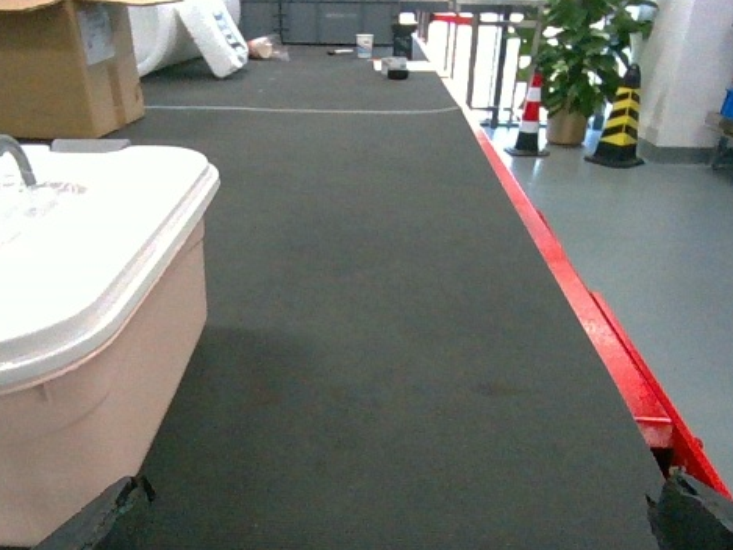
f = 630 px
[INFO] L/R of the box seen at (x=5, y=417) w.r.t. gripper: left
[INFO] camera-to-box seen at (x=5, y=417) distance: 0.280 m
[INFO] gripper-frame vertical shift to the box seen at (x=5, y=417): 0.095 m down
